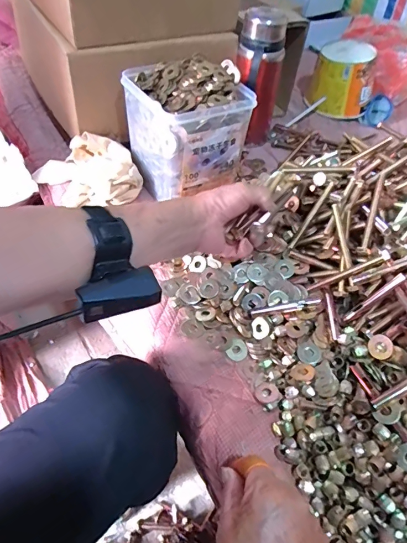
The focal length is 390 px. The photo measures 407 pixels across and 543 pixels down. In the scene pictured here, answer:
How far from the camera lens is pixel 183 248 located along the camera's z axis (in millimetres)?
417

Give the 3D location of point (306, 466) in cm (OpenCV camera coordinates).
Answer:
(9.7, 18.4, 36.8)

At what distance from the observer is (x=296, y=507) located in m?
0.286

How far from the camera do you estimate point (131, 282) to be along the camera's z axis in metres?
0.342

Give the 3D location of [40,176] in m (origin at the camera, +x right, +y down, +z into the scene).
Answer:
(-0.268, -0.156, 0.641)

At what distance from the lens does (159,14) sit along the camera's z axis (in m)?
0.562

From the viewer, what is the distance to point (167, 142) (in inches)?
20.30

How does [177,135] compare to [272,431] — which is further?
[177,135]

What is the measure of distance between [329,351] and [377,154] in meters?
0.288

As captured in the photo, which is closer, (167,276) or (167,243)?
(167,243)

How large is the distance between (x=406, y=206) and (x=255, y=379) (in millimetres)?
284

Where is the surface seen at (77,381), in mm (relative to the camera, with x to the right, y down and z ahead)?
(-123, 107, 380)

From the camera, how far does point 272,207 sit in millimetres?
468

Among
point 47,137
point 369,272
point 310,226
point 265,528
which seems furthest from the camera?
point 47,137

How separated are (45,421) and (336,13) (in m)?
1.189

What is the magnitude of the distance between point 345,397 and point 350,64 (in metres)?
0.643

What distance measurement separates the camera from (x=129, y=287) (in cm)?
33.9

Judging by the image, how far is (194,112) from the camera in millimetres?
505

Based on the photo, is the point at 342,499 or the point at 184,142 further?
the point at 184,142

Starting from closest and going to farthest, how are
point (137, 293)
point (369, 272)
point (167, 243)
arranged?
point (137, 293) → point (167, 243) → point (369, 272)

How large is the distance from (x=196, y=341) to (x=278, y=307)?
106 millimetres

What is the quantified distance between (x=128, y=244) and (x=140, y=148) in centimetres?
28.5

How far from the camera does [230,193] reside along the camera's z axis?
1.393ft
